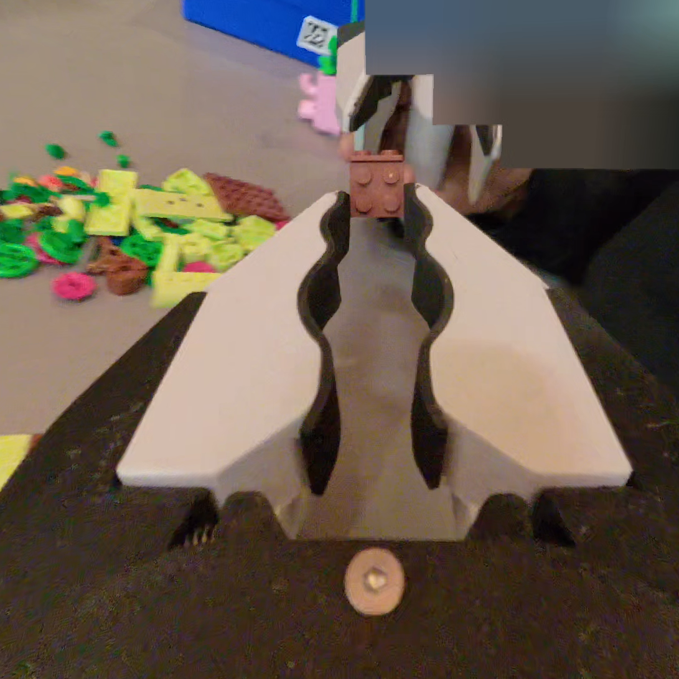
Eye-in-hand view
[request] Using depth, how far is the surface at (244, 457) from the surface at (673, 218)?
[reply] 26.8 centimetres
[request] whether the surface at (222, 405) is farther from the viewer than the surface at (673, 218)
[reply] no
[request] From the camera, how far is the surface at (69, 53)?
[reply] 34.6 centimetres
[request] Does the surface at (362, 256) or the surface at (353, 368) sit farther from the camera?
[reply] the surface at (362, 256)
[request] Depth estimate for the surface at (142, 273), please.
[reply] 22.9 centimetres
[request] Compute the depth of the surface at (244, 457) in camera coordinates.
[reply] 7.1 centimetres
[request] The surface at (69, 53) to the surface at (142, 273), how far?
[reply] 23.8 centimetres
